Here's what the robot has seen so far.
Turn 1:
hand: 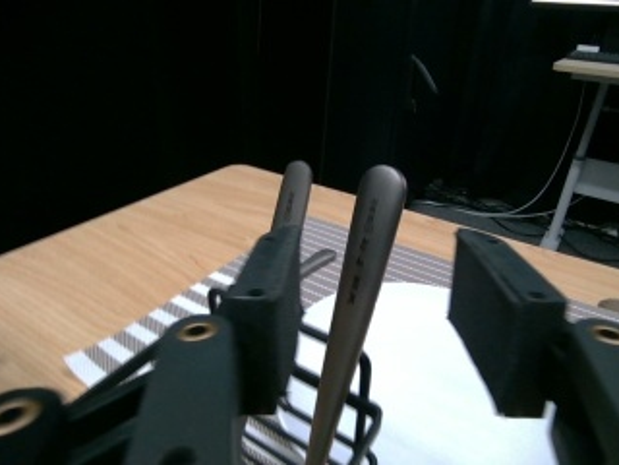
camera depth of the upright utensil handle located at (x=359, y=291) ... 3.9 inches.
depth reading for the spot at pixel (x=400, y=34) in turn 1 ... 54.3 inches.
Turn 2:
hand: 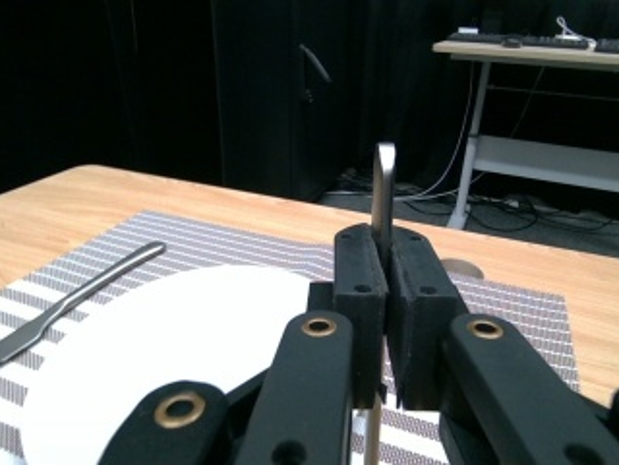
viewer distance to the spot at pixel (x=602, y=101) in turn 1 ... 54.5 inches.
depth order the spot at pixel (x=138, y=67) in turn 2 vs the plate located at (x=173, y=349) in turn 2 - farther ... The spot at pixel (x=138, y=67) in turn 2.
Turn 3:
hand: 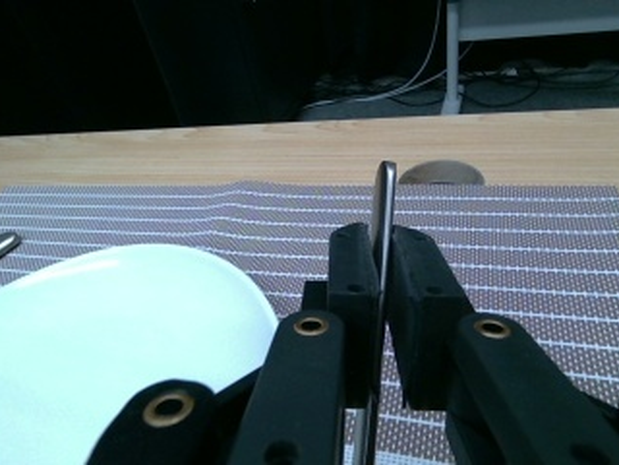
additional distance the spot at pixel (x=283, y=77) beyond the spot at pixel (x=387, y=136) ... 51.5 inches.
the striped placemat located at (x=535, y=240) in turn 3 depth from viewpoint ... 7.6 inches.
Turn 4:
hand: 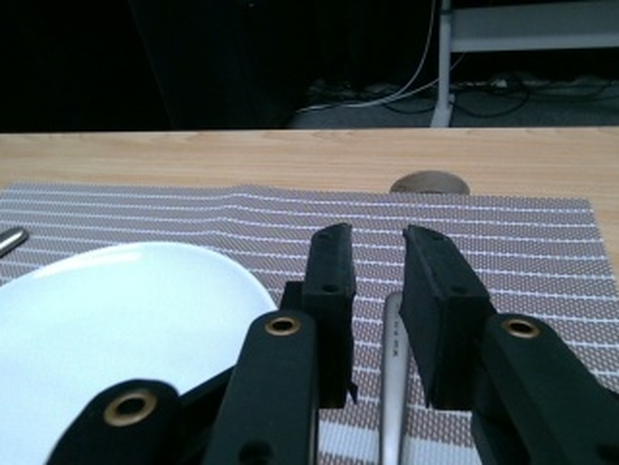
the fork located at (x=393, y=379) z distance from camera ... 6.7 inches.
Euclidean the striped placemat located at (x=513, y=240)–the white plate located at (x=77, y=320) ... 9.2 inches.
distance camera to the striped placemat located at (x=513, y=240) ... 8.6 inches.
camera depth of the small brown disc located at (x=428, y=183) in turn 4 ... 10.7 inches.
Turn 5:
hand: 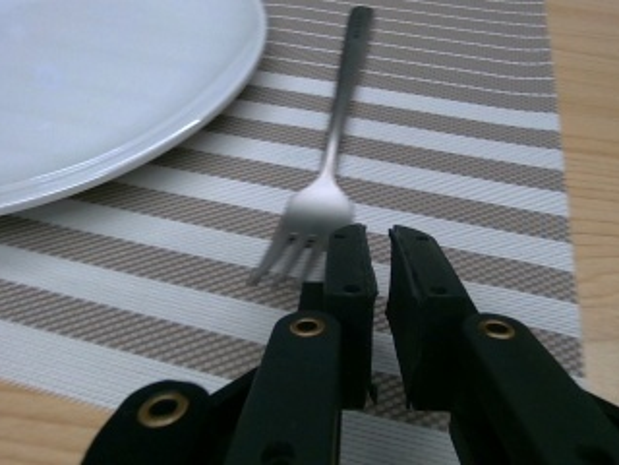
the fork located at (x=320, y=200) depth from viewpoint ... 5.4 inches.
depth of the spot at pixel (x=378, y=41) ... 8.2 inches.
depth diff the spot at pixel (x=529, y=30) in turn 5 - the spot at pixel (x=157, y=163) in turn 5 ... 2.0 inches.
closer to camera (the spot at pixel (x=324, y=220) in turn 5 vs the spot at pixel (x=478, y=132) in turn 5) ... The spot at pixel (x=324, y=220) in turn 5.
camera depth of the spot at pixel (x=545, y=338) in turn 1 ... 2.7 inches.
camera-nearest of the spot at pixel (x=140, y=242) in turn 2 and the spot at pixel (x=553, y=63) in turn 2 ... The spot at pixel (x=140, y=242) in turn 2.
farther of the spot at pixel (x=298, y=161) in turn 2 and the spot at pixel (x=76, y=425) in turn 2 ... The spot at pixel (x=298, y=161) in turn 2.
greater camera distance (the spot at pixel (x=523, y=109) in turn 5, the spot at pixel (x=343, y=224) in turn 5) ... The spot at pixel (x=523, y=109) in turn 5.
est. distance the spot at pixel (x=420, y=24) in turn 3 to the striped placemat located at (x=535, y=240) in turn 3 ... 68.6 inches.
